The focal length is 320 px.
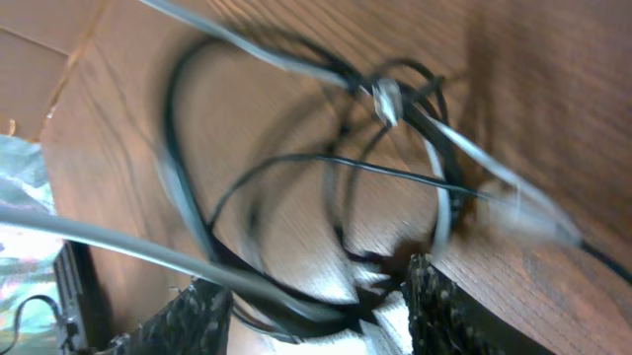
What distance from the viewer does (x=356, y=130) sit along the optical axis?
10.02 inches

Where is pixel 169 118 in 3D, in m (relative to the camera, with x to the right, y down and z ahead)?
(-0.184, -0.073, 0.410)

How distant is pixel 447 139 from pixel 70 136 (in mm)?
655

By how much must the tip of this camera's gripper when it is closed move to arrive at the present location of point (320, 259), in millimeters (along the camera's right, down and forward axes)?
(6, 31, 158)

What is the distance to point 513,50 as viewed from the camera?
202mm

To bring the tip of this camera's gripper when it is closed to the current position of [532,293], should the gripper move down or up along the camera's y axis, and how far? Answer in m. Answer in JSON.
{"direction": "down", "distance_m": 0.030}

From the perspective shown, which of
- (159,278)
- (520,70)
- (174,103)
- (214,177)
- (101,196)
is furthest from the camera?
(101,196)

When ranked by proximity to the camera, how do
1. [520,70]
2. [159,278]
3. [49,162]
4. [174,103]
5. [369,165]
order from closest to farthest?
[520,70] < [369,165] < [159,278] < [174,103] < [49,162]

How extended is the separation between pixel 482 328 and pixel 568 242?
152mm

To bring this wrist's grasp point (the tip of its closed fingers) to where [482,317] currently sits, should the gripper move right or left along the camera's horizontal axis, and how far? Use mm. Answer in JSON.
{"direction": "right", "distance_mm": 34}

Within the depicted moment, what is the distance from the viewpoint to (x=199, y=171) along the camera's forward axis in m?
0.356

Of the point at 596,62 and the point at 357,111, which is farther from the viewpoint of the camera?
the point at 357,111

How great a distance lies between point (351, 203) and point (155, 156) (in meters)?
0.290

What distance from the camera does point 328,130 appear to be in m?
0.270

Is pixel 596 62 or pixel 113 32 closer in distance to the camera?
pixel 596 62

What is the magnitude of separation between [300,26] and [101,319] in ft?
1.395

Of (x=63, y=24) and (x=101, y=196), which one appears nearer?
(x=101, y=196)

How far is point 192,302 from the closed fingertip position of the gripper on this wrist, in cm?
3.5

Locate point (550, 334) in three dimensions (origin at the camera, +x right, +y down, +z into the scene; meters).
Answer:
(0.126, 0.084, 0.168)

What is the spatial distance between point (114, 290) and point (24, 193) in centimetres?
56.2

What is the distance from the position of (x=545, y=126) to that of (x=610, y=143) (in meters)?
0.030

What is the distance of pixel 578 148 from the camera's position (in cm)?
17.5

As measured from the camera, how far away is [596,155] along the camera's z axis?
6.71 inches

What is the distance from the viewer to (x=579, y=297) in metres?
0.164

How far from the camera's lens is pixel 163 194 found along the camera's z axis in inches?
15.24

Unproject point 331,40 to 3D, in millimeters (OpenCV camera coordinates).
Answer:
(16, -120, 285)

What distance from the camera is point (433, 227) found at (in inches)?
8.29
